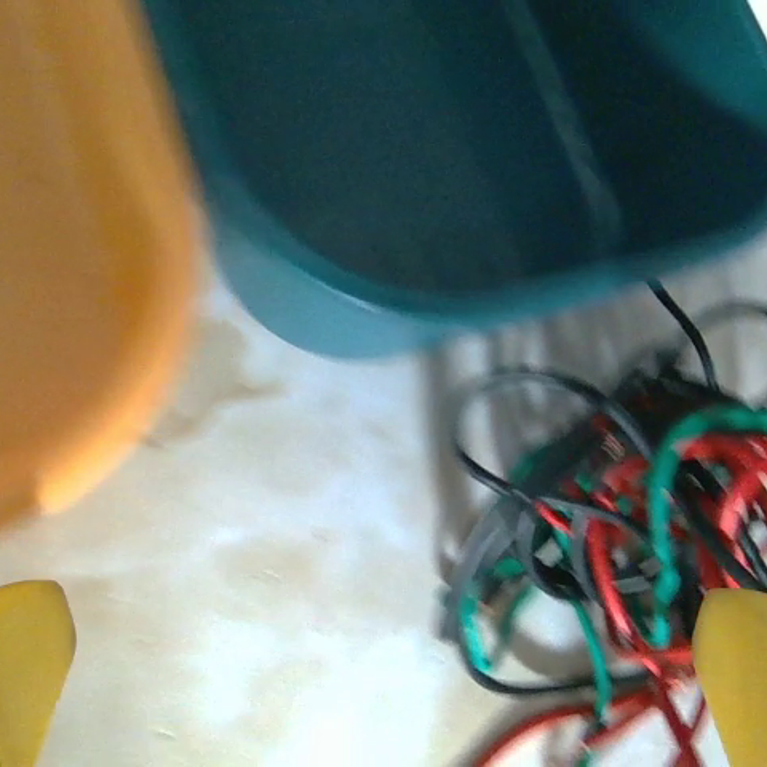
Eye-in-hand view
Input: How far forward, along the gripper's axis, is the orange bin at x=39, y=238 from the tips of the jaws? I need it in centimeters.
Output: 8.9 cm
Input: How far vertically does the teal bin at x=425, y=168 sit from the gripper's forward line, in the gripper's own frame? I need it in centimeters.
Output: Up 4.7 cm
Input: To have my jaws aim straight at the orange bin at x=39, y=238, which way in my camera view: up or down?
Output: Up
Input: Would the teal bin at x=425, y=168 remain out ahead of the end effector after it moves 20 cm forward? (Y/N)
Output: N
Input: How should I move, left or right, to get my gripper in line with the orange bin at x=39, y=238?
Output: Left
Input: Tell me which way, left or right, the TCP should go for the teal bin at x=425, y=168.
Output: Right
